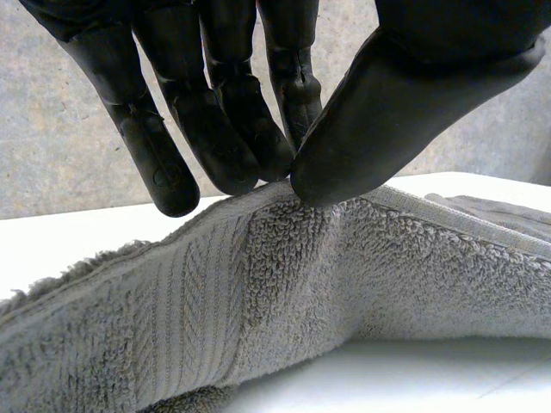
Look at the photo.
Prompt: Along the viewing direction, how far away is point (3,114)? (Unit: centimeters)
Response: Roughly 48.7 cm.

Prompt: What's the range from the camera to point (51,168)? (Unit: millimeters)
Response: Close to 529 mm.

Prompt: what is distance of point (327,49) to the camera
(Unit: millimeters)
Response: Its depth is about 690 mm.

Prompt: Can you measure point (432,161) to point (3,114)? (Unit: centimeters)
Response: Roughly 92.0 cm.

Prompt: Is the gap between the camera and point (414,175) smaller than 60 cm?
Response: nope

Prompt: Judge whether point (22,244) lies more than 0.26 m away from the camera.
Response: yep

